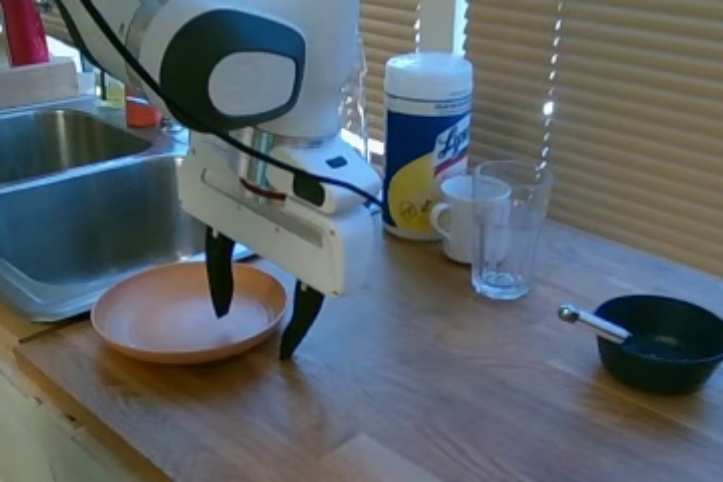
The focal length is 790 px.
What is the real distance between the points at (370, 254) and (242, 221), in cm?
12.2
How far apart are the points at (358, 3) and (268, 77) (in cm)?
10.2
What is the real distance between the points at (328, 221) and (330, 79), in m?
0.106
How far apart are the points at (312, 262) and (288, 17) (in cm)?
19.4
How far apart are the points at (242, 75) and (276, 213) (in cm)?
15.8
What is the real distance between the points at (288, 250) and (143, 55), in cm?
20.3
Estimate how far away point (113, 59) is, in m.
0.554
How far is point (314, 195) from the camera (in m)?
0.613
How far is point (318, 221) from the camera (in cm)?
63.2
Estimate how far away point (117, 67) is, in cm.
55.6
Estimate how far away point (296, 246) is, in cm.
66.4
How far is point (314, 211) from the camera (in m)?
0.626
